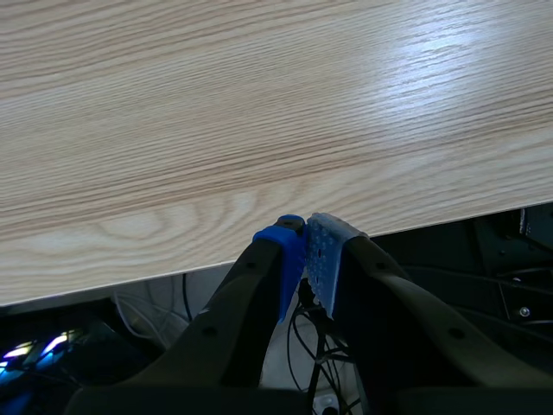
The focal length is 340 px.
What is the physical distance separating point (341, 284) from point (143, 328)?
2.957 ft

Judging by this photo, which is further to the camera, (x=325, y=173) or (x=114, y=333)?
(x=114, y=333)

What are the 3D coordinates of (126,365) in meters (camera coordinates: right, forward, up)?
(-0.357, 0.790, -0.354)

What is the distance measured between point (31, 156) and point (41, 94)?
0.038 m

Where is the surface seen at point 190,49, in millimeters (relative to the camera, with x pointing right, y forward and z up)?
(-50, 191, 93)

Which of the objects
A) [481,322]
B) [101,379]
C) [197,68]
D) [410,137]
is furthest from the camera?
[101,379]

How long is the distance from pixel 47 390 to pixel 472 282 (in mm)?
950

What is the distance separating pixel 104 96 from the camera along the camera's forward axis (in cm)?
19.5

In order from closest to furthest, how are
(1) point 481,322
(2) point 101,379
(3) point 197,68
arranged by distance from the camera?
(3) point 197,68, (1) point 481,322, (2) point 101,379

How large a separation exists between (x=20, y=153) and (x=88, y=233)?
0.067 m

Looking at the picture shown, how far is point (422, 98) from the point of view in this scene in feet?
0.559

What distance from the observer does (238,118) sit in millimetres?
182

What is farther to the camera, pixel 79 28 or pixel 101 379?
pixel 101 379

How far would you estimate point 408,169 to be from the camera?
16.7 centimetres

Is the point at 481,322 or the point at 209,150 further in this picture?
the point at 481,322

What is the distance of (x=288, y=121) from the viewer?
178 millimetres

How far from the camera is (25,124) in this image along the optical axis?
0.199 metres

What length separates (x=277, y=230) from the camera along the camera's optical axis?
108 mm

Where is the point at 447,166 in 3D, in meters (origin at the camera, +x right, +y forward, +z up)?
(0.082, 0.165, 0.023)

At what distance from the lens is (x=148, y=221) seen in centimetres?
18.1

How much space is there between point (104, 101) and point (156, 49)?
0.138ft

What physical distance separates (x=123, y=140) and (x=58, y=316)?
32.85 inches

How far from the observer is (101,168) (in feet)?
0.619
